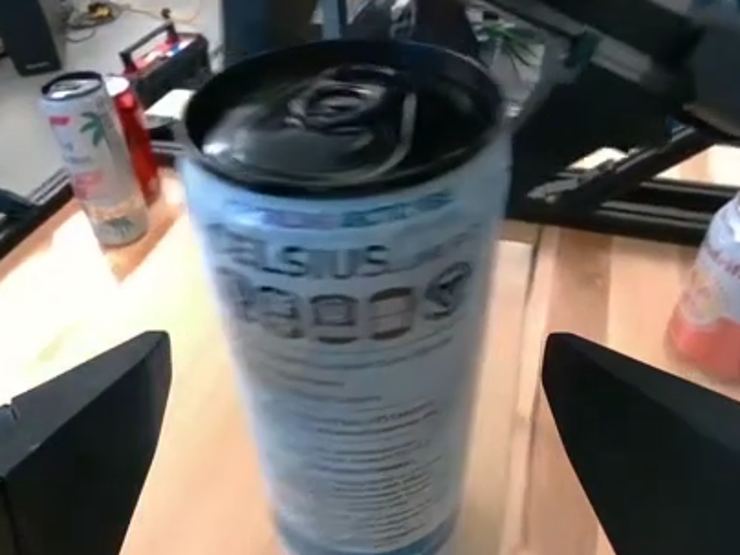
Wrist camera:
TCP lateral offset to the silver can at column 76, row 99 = 20.2cm left
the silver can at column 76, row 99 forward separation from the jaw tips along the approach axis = 40.1cm
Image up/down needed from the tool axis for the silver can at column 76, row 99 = up
